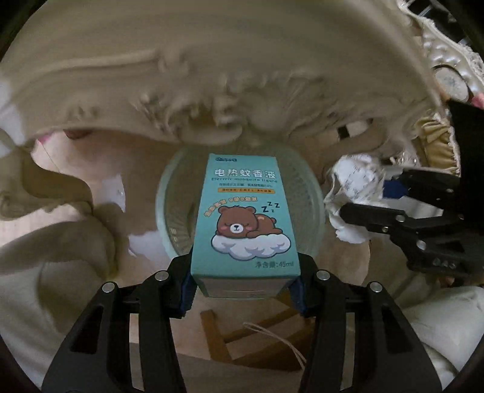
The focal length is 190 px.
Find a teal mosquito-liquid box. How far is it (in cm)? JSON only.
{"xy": [244, 255], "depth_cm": 7.5}
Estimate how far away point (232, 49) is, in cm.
9.1
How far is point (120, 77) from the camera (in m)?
0.089
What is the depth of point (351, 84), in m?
0.139
